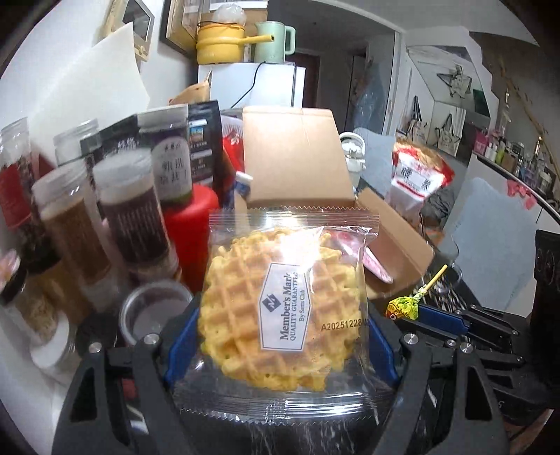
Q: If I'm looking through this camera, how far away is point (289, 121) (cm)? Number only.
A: 44.7
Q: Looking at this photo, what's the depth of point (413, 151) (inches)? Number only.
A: 16.1
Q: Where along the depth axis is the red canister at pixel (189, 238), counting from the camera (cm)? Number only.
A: 24.3
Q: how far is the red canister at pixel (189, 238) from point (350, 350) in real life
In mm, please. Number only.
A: 218
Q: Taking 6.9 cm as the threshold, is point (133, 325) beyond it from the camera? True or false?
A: True.
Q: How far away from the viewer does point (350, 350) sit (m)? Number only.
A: 0.082
